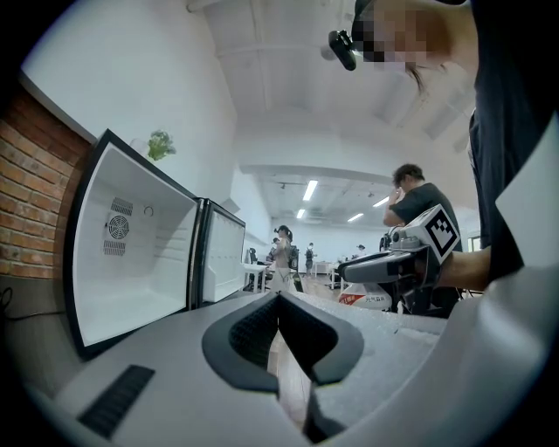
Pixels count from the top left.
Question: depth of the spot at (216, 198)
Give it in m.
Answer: Approx. 1.408 m

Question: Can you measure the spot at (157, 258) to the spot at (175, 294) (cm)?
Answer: Approx. 17.1 cm

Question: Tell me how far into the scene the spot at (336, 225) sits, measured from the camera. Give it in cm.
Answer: Approx. 470.0 cm

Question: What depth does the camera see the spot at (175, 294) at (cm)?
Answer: Approx. 40.7 cm

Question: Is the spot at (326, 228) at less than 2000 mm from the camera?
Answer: No

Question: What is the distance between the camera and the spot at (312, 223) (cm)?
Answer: Approx. 475.3 cm

